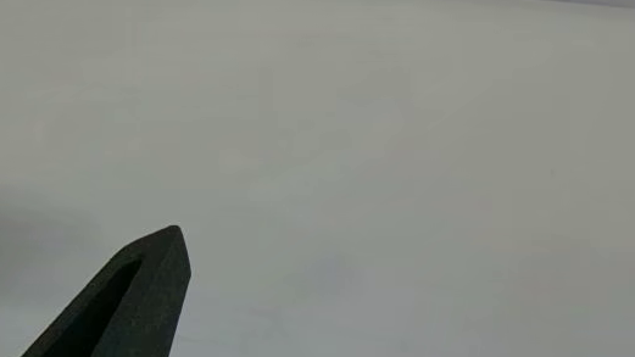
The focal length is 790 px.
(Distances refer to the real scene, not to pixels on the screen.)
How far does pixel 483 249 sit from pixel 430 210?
0.040 metres

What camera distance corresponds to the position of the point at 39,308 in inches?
15.12

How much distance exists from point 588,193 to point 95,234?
0.271 metres

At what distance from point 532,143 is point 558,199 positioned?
0.178 feet

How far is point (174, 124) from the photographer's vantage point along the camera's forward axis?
1.648ft

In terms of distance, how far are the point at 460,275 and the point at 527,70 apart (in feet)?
0.697

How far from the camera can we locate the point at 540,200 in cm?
43.8

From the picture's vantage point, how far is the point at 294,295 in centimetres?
38.5

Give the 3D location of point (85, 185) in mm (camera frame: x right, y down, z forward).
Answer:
(-126, 6, 456)

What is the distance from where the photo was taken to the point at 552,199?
438mm

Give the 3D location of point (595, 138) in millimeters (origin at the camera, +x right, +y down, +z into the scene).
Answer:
(175, -26, 484)

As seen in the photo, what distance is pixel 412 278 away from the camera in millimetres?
392

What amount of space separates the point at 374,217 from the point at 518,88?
0.167 metres

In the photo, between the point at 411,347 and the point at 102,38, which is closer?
the point at 411,347

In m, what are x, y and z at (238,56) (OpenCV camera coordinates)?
(-0.052, -0.081, 0.565)

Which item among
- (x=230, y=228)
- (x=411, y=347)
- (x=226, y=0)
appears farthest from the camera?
(x=226, y=0)

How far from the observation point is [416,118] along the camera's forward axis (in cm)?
50.3

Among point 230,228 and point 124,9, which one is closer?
point 230,228

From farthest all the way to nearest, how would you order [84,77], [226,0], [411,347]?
[226,0] > [84,77] > [411,347]

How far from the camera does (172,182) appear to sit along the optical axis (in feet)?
1.499

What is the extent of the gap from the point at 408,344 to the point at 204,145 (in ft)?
0.627

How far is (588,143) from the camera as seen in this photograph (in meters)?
0.480
